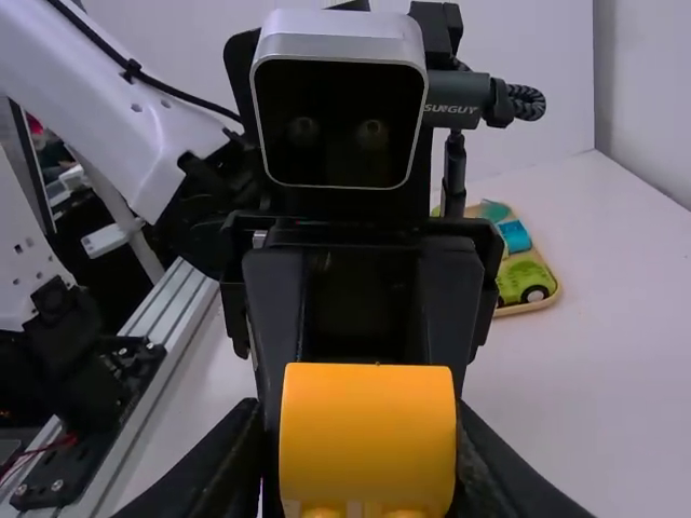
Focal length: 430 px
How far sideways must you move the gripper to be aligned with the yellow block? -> Right by 0.3 cm.
